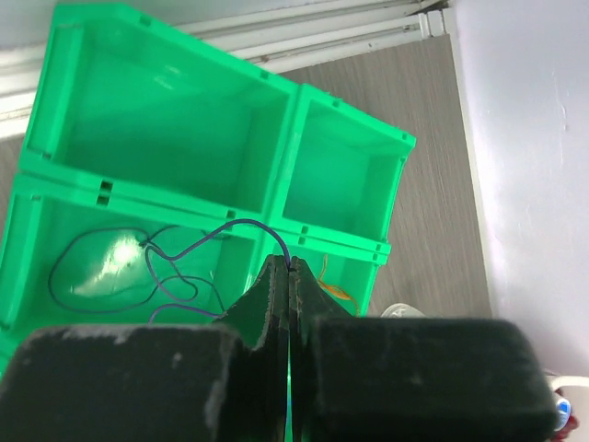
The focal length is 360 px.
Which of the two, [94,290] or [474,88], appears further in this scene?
[474,88]

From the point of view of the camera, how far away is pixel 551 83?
43.6cm

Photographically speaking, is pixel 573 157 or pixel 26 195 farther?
pixel 573 157

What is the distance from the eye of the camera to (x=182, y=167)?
12.98 inches

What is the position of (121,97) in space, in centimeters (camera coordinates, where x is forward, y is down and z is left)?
(30.1, -10.5, 14.5)

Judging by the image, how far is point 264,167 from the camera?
0.304 meters

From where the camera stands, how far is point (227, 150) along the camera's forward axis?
1.140 feet

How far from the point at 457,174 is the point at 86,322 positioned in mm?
488

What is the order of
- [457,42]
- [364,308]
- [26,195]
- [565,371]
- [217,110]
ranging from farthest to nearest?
1. [565,371]
2. [457,42]
3. [364,308]
4. [217,110]
5. [26,195]

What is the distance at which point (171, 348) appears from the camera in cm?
3.3

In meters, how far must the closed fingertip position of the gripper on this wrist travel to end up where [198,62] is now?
0.195

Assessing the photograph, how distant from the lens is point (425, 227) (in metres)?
0.496

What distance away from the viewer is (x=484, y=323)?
0.114ft

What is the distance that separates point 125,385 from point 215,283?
1.074ft

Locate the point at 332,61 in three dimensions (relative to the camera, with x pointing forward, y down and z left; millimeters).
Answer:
(398, -179, -41)

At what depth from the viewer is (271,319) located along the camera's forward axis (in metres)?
0.083

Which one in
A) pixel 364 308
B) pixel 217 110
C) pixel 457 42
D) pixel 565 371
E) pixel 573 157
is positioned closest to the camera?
pixel 217 110

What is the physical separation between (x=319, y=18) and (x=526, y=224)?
1.351 feet

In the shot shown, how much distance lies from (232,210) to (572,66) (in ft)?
1.403

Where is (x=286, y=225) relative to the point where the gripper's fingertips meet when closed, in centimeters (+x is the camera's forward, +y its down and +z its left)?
(14.5, -1.6, 0.4)

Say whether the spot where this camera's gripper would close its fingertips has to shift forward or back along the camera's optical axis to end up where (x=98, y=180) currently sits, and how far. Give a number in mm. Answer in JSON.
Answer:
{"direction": "forward", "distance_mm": 83}

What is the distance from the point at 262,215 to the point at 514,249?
18.28 inches

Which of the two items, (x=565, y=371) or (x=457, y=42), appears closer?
(x=457, y=42)

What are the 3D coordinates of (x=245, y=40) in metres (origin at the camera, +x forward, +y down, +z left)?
(0.378, -0.191, 0.053)

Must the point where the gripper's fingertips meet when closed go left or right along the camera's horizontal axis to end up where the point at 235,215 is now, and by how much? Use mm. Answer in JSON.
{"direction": "left", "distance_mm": 43}

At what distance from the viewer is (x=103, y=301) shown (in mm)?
310

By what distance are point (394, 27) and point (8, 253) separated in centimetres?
47.0
